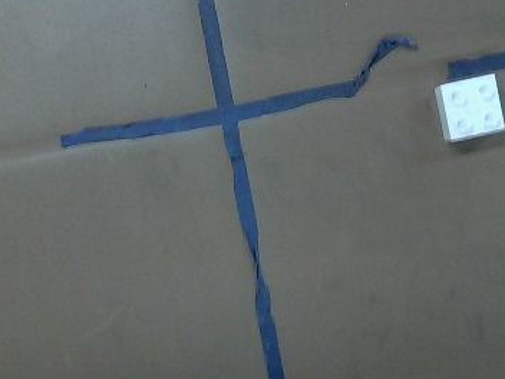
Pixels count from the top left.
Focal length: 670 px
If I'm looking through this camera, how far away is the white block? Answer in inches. roughly 14.8 inches
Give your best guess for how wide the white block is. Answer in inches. roughly 1.3 inches
